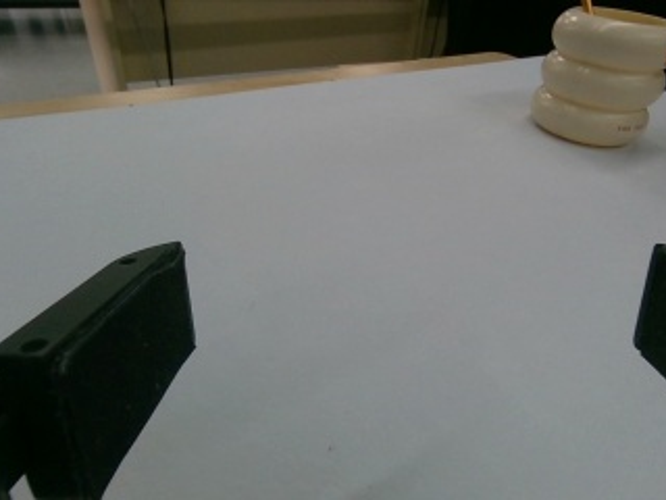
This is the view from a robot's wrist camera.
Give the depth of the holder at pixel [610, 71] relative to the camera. Approx. 34.7 cm.
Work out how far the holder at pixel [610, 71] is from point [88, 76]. Approx. 257.0 cm.
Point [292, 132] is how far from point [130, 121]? Approx. 12.6 cm.
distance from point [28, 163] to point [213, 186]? Approx. 12.0 cm.
